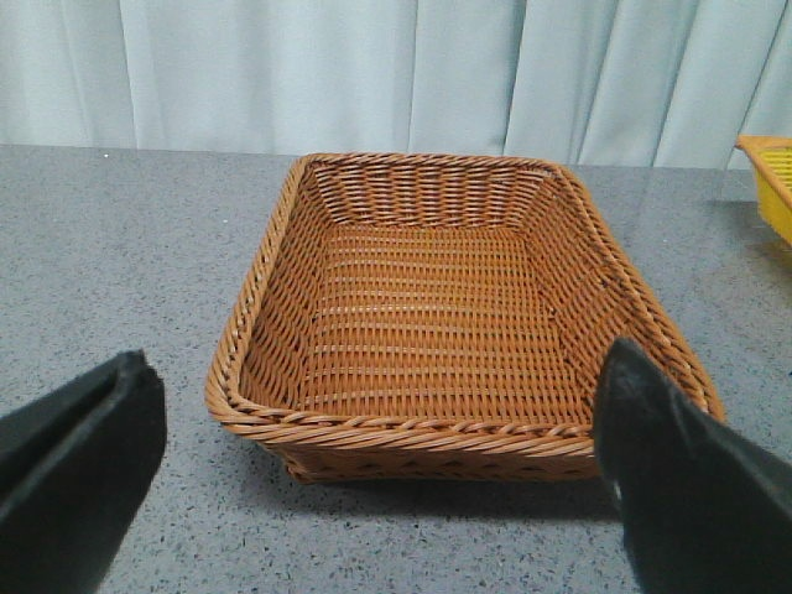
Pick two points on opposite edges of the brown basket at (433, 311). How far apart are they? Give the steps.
Physical size ≈ 24.2 cm
Edges: (229, 318), (667, 318)
Size in the image = 667 − 229 = 438 px
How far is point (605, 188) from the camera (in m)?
0.680
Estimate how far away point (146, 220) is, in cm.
55.4
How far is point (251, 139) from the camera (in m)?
0.710
